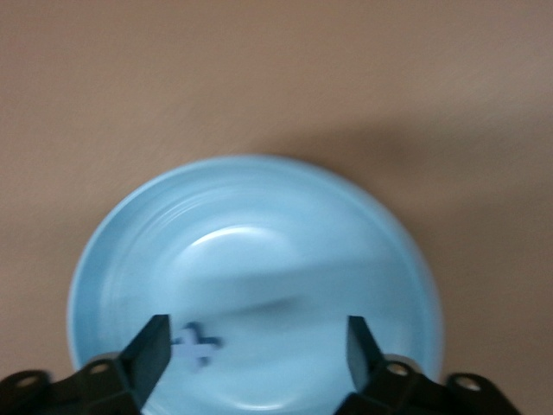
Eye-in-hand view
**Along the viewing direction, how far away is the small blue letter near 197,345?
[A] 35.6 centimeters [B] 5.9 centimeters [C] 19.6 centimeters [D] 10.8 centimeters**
C

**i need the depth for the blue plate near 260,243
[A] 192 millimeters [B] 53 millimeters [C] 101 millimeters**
A

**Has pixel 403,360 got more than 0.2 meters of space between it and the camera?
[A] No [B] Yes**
A

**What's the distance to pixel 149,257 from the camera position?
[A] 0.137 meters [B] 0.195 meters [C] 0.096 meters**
B

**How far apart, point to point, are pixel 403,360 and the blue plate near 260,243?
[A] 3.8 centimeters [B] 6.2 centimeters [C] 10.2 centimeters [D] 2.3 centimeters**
C

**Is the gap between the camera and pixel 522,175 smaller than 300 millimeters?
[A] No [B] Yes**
B

